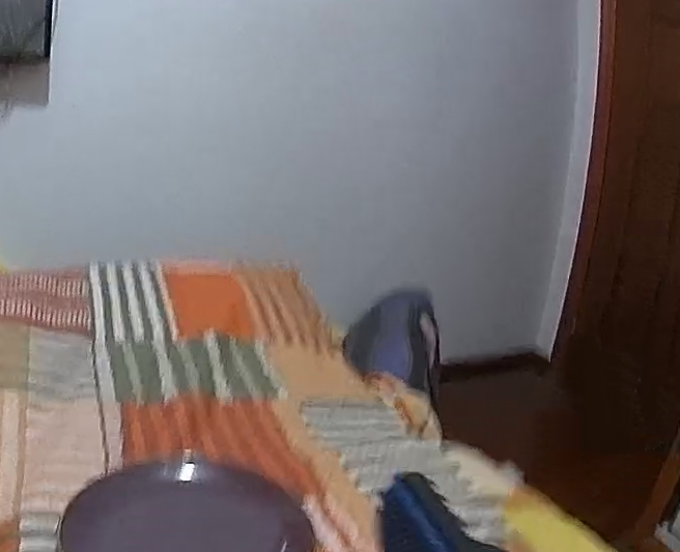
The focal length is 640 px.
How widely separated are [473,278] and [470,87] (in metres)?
0.65

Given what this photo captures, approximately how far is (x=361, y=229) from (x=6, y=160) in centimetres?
102.1

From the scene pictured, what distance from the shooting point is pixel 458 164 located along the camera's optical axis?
6.703 feet

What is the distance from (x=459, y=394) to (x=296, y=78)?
47.82 inches

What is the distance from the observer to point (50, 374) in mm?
623

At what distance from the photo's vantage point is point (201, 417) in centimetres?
63.3

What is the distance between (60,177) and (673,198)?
1919 mm

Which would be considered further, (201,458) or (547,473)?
(547,473)

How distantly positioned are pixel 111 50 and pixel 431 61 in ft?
3.19

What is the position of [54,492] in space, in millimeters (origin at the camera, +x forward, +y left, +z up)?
(464, 228, -181)

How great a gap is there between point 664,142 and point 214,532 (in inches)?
82.16

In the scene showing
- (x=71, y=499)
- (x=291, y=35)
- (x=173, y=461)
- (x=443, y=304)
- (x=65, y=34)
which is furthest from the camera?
(x=443, y=304)

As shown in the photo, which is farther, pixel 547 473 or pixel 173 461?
pixel 547 473

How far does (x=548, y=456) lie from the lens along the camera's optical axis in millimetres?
1918

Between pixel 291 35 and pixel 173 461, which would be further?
pixel 291 35

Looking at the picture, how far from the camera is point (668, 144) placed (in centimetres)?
198.1

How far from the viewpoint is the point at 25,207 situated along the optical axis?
53.36 inches

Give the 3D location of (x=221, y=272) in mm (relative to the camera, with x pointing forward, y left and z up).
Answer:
(936, 176, 5)

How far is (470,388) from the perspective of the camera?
89.58 inches

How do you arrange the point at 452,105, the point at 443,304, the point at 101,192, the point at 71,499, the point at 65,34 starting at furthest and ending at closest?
1. the point at 443,304
2. the point at 452,105
3. the point at 101,192
4. the point at 65,34
5. the point at 71,499

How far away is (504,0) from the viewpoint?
1.98m

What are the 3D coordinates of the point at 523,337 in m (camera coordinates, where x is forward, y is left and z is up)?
(2.500, -0.754, -0.232)

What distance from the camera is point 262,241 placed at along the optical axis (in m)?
1.73
